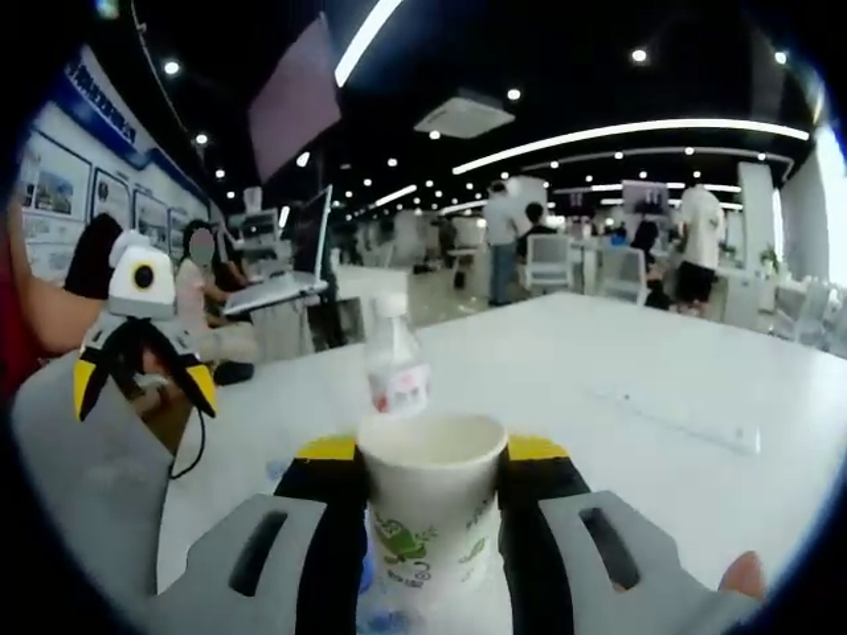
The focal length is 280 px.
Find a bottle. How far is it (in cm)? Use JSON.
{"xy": [399, 371], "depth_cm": 24.2}
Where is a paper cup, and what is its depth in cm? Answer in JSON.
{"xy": [430, 466], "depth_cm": 7.3}
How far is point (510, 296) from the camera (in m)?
3.471
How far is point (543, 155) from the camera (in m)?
4.401
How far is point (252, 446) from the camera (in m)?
0.275
